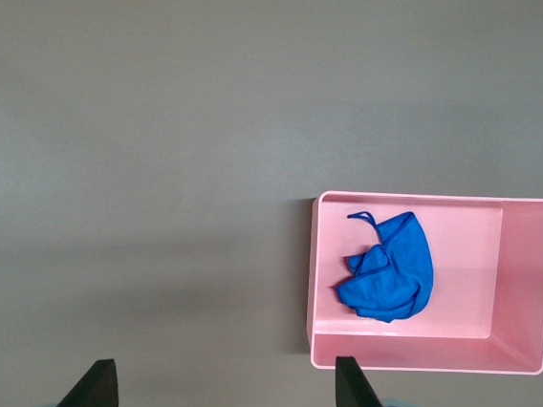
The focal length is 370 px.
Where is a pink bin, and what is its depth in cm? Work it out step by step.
Pixel: (483, 323)
Edge pixels: (427, 370), (434, 196)
Size in the image = sqrt((434 - 427)^2 + (370 - 196)^2) = 174 px
Real size: about 26.2 cm
Distance from the camera = focal length * real size / size in the image = 370 * 26.2 / 174 = 55.7 cm
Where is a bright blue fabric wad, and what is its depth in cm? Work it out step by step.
Pixel: (389, 288)
Edge pixels: (379, 319), (395, 216)
Size in the image = sqrt((395 - 379)^2 + (319 - 216)^2) = 104 px
Real size: about 16.2 cm
Distance from the camera = focal length * real size / size in the image = 370 * 16.2 / 104 = 57.6 cm
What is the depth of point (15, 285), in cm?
60.0
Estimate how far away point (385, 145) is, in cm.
57.8
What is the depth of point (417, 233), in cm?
57.6
